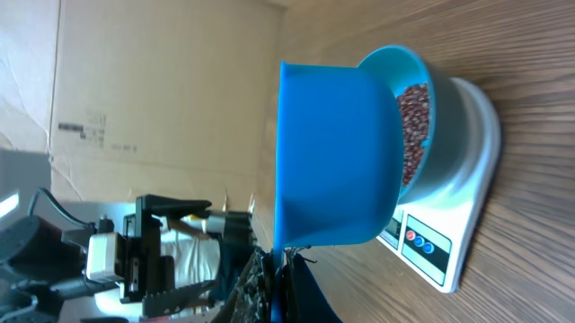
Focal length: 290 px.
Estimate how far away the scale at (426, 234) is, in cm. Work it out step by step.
Real size ≈ 19.9 cm
Edges: (414, 270), (492, 103)
Size in pixels = √((492 - 414)² + (270 - 103)²) = 184 px
Depth = focal length × real size / size in pixels = 290 × 19.9 / 184 = 31.4 cm
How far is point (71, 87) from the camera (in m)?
0.867
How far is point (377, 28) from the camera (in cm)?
48.8
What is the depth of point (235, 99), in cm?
104.2
